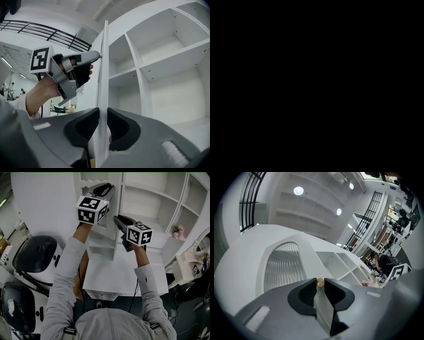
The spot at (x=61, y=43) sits 145.0 centimeters from the camera.
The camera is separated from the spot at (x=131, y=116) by 7.1 centimeters.
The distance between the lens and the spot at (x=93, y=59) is 14.9 centimeters.
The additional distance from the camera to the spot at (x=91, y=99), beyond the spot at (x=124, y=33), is 62.8 centimeters.
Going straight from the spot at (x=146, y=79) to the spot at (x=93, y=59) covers 28.9 centimeters.
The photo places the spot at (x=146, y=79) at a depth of 27.1 centimeters.
